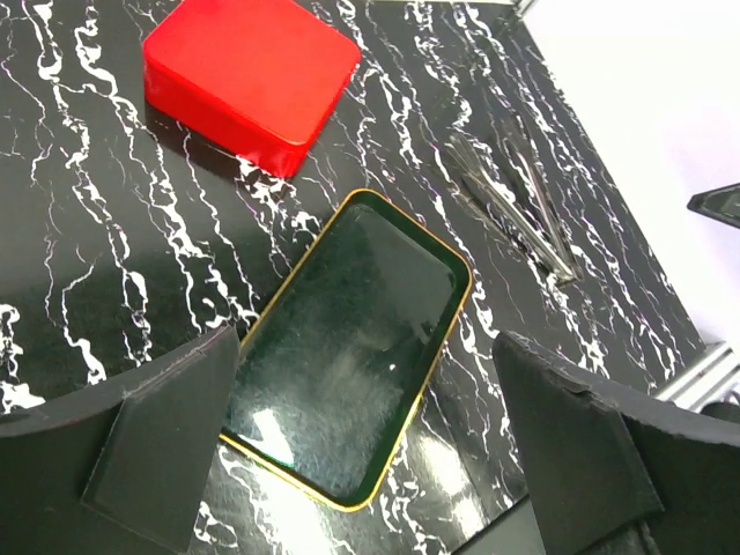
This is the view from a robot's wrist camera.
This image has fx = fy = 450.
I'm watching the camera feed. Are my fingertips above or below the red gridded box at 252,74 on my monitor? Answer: Below.
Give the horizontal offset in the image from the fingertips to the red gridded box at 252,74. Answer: Left by 12.4 cm.
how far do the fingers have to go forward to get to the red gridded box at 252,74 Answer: 38.3 cm.
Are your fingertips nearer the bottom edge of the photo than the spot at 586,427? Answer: No.
